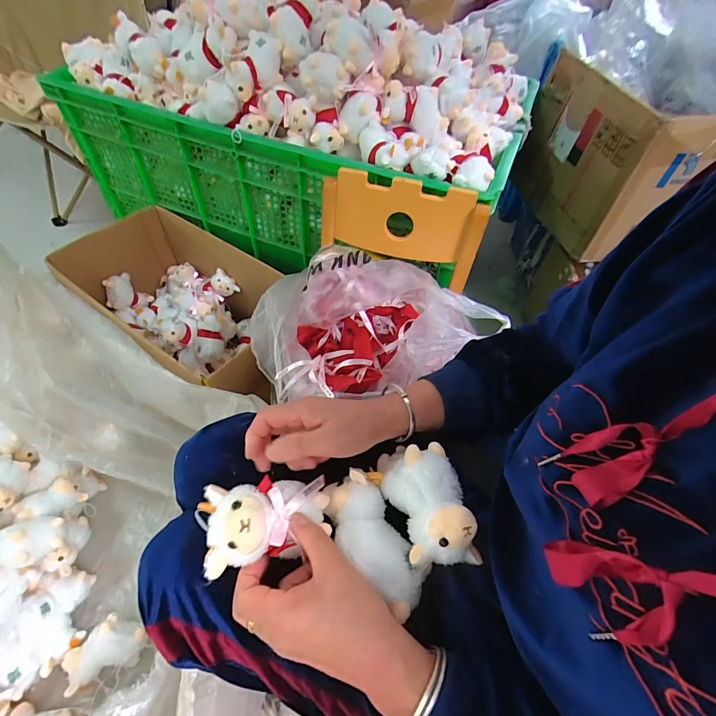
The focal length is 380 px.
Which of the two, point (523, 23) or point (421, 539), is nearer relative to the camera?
point (421, 539)

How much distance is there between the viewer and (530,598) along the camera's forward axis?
0.906 ft

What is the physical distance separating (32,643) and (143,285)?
30.90 inches

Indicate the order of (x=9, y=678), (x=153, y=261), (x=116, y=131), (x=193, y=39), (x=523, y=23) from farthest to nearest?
1. (x=523, y=23)
2. (x=153, y=261)
3. (x=116, y=131)
4. (x=193, y=39)
5. (x=9, y=678)

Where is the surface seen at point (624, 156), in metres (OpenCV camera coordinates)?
(0.499, -0.378, 0.704)

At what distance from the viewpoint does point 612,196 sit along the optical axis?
732mm

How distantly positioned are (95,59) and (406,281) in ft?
2.61

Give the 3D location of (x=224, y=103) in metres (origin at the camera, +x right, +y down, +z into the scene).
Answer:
(-0.242, -0.462, 0.685)

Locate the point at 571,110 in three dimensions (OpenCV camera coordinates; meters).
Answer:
(0.473, -0.547, 0.832)

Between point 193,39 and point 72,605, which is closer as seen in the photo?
point 72,605

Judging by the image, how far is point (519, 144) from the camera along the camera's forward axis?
0.78m

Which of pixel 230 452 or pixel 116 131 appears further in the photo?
pixel 116 131

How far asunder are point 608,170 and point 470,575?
2.585 ft

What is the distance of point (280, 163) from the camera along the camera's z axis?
0.72 meters

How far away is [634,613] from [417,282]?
0.53 meters

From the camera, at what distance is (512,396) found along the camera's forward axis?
0.38 meters

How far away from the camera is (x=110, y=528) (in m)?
0.77

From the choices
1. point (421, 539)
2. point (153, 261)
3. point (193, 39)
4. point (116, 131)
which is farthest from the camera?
point (153, 261)

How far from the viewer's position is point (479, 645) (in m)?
0.30

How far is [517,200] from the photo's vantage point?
136.3 cm

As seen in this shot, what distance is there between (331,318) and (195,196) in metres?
0.51

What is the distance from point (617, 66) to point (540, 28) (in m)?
0.52

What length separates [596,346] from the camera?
0.30 meters
